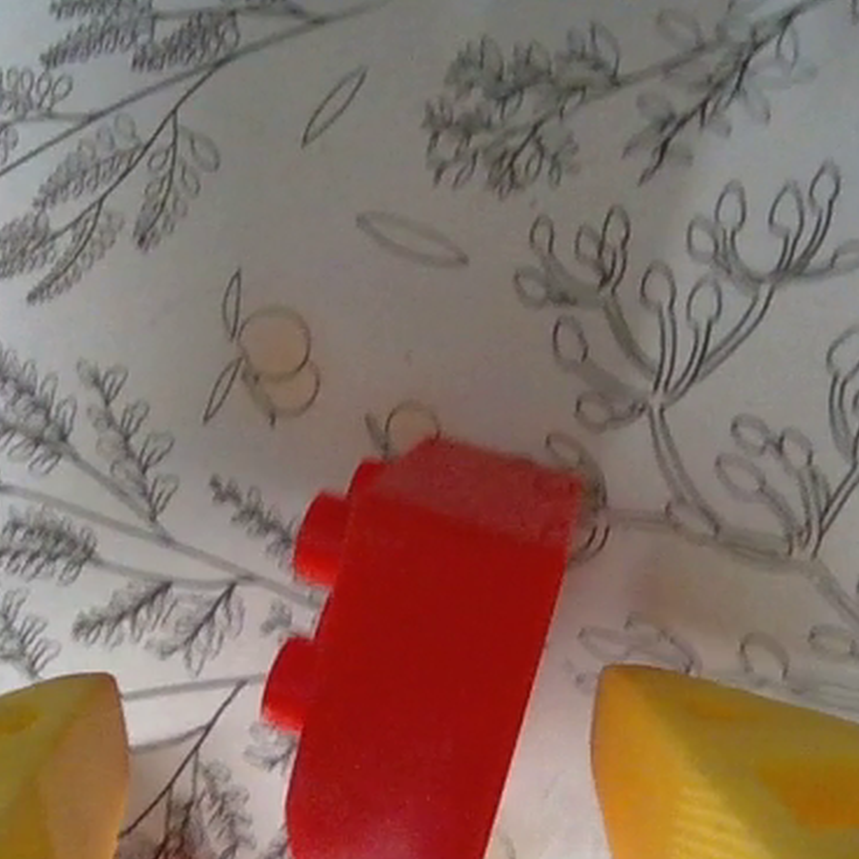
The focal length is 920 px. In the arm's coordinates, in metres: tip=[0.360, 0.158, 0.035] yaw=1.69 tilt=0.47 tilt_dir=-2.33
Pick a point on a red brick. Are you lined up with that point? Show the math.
Red brick: at (418, 664)
Going straight down, the gripper lands at: (361, 717)
Error right in the picture: about 0.009 m
Error up in the picture: about 0.011 m
Picture right, in the arm's axes = (cos(yaw), sin(yaw)) = (cos(1.69), sin(1.69)) = (-0.119, 0.993)
Picture up, in the arm's axes = (-sin(yaw), cos(yaw)) = (-0.993, -0.119)
Move = error right * picture right + error up * picture up = 0.009 * (-0.119, 0.993) + 0.011 * (-0.993, -0.119) = (-0.012, 0.008) m
New position = tip + move = (0.360, 0.158) + (-0.012, 0.008) = (0.348, 0.166) m
Length of the move = sqrt((-0.012)^2 + 0.008^2) = 0.014 m
Lined up (within 0.02 m)? 0.014 < 0.02, so yes
